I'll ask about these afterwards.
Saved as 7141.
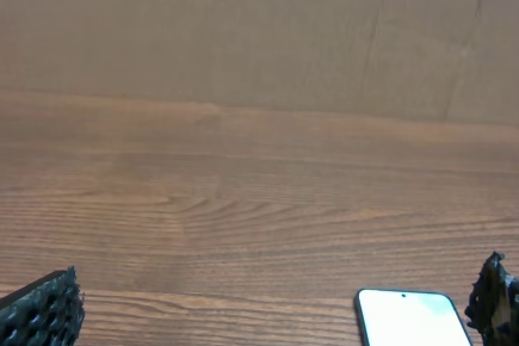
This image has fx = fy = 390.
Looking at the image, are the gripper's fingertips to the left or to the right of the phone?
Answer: left
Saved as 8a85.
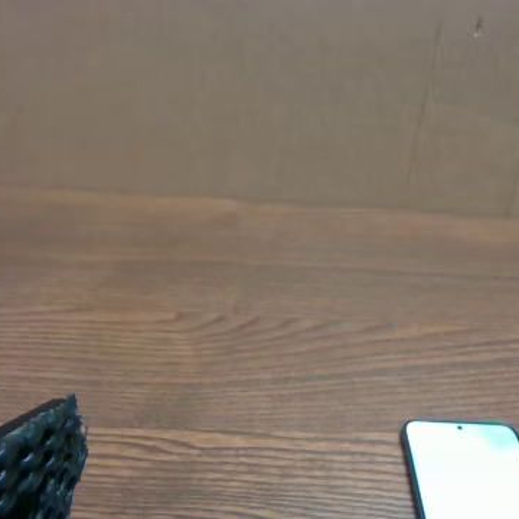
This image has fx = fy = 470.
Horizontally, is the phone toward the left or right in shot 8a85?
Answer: right
